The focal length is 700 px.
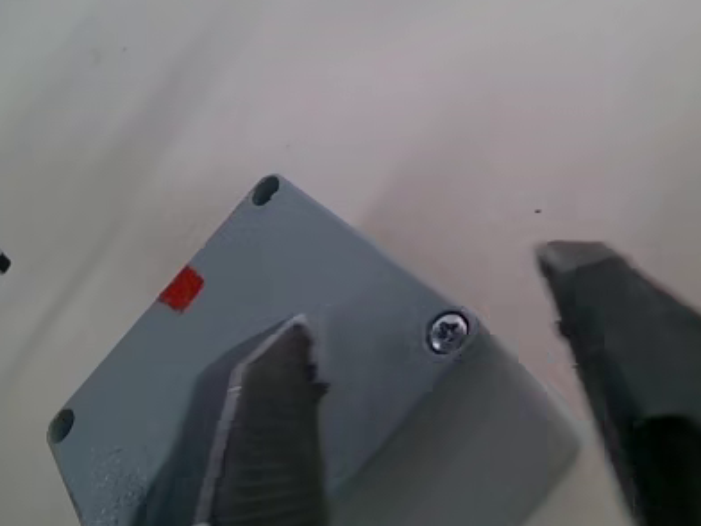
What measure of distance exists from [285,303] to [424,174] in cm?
9.5

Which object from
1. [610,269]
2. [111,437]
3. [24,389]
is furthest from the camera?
[24,389]

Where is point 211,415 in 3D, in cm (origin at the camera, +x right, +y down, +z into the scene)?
(-1.5, 1.7, 7.8)

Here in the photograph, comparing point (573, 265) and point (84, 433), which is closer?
point (573, 265)

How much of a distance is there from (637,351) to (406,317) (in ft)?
0.143

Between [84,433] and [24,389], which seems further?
[24,389]

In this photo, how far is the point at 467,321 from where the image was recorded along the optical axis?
10.2cm

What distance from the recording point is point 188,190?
0.251 m

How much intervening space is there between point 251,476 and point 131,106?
0.844 feet

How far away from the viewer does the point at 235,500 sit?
0.221ft

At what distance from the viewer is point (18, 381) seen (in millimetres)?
240

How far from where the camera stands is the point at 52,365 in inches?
9.26

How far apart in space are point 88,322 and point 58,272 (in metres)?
0.034

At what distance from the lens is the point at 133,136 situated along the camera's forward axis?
0.285m

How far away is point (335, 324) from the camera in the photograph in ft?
0.372

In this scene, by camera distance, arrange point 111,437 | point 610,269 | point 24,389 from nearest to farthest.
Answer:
point 610,269 → point 111,437 → point 24,389

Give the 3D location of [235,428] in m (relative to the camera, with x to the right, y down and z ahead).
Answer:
(-0.012, 0.018, 0.075)

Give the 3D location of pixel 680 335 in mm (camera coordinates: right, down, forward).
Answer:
(33, 7, 69)

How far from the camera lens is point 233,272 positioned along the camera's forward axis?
0.136 metres

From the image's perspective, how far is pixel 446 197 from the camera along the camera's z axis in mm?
197

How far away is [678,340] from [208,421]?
50 millimetres
